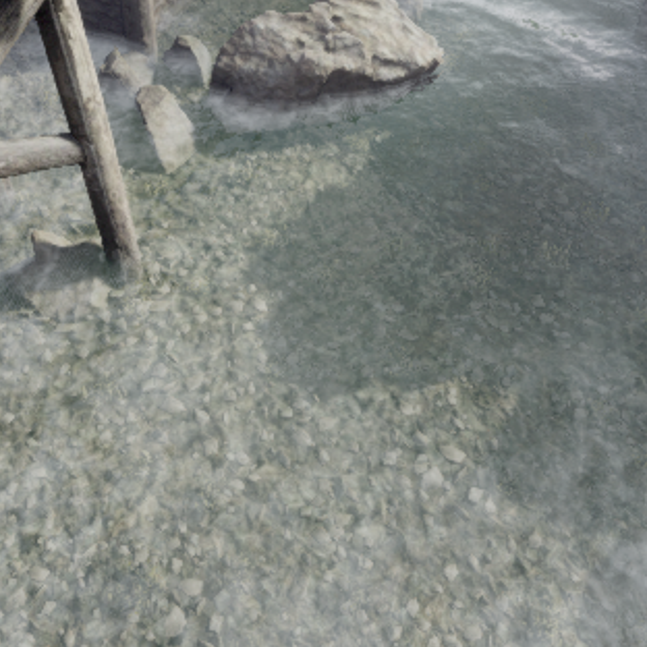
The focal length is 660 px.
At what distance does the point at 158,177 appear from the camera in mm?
10048

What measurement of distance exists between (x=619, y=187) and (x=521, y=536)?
649cm

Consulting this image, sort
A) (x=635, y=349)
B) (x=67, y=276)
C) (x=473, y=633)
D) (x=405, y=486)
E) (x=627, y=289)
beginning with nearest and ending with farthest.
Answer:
(x=473, y=633), (x=405, y=486), (x=67, y=276), (x=635, y=349), (x=627, y=289)

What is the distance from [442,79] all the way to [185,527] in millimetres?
9664

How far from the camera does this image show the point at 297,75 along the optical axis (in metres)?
10.2

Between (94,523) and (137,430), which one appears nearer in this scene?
(94,523)

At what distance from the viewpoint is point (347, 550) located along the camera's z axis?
7.17m

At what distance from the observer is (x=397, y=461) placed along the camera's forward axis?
782 centimetres

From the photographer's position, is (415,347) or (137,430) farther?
(415,347)

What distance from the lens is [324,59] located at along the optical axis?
10.2 meters

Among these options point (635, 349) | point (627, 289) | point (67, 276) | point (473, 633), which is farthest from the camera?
point (627, 289)

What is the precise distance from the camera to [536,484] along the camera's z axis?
7.83 m

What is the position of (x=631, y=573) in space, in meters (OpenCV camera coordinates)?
(3.11, 2.46, 7.34)

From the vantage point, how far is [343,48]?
408 inches

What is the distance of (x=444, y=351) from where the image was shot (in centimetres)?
881

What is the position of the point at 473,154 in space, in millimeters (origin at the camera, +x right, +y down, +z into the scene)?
(2594, -2991, 11369)

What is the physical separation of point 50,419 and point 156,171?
14.2ft

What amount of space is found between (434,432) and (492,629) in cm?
205

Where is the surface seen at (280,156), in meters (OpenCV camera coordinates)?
(-0.72, -2.82, 10.73)

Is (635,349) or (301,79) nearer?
(635,349)

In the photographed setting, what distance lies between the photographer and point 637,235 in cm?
1048

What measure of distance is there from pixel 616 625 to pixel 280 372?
14.0 feet

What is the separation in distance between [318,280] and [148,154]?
3607mm
